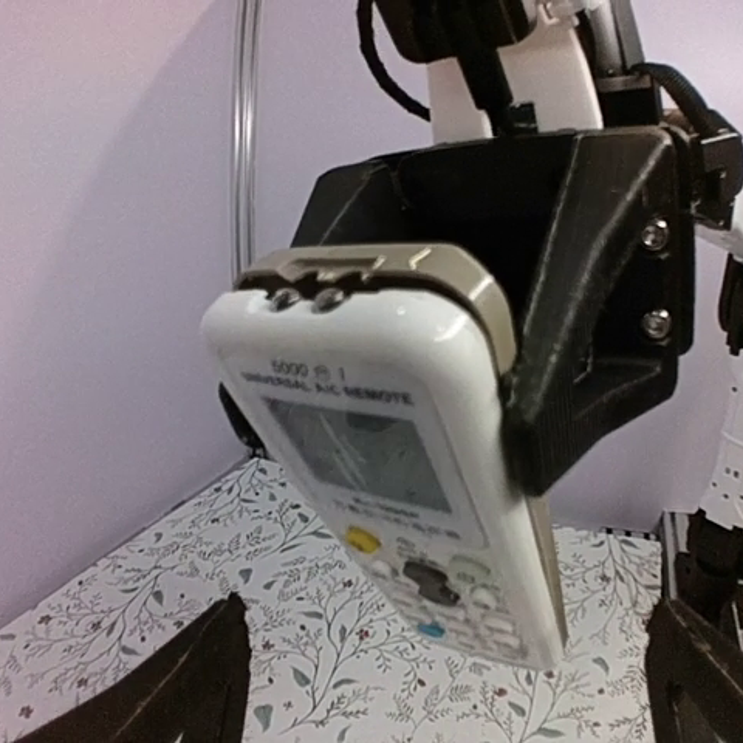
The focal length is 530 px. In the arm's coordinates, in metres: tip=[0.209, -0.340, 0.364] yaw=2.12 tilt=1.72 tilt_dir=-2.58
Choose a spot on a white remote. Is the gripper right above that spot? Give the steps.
White remote: at (366, 387)
Going straight down, the gripper lands at: (448, 631)
Offset right in the picture: about -0.013 m
Offset up in the picture: about -0.011 m, ignoring height (the point only appears above the landing spot because of the viewpoint)
Picture right, in the arm's axes = (cos(yaw), sin(yaw)) = (cos(2.12), sin(2.12)) = (-0.522, 0.853)
Picture up, in the arm's axes = (-sin(yaw), cos(yaw)) = (-0.853, -0.522)
Move = offset right * picture right + offset up * picture up = -0.013 * (-0.522, 0.853) + (-0.011) * (-0.853, -0.522) = (0.016, -0.005) m
Target = tip + move = (0.209, -0.340) + (0.016, -0.005) = (0.225, -0.345) m
Length of the move = sqrt(0.016^2 + (-0.005)^2) = 0.017 m
Lined up (within 0.02 m)? 0.017 < 0.02, so yes
